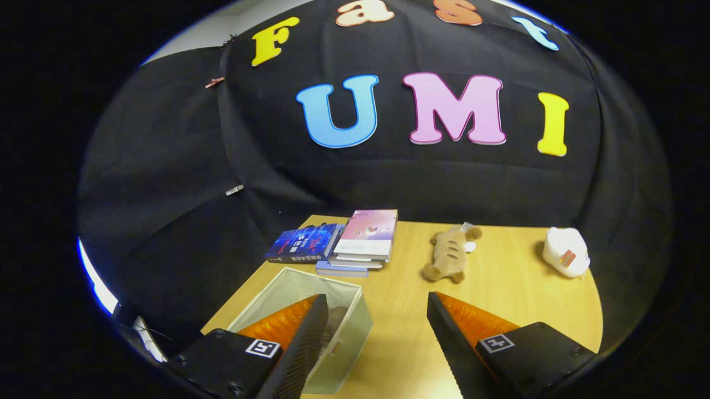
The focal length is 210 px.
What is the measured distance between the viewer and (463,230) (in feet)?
1.93

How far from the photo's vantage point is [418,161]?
735 mm

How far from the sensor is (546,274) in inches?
14.61

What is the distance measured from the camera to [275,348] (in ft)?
0.20

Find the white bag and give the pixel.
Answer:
(566, 252)

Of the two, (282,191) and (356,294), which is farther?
(282,191)

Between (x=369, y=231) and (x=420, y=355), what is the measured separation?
432mm

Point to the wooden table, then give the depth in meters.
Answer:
(523, 295), 0.343 meters

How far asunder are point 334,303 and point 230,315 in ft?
1.27

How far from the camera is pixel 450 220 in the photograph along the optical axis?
2.613 ft

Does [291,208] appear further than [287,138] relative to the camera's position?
Yes

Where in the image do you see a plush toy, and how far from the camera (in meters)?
[451, 252], 0.503 meters

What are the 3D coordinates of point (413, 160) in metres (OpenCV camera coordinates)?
(0.215, -0.171, 0.739)

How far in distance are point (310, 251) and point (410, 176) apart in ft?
1.59

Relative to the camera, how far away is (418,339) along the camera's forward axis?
33.0 cm

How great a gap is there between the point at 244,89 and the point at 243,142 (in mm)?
339

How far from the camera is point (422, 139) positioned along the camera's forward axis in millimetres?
689

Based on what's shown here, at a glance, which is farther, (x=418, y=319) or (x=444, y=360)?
(x=418, y=319)

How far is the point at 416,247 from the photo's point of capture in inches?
26.14

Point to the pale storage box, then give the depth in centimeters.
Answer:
(348, 332), 27.5 centimeters

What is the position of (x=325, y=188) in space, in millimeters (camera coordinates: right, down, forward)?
(-139, -59, 960)
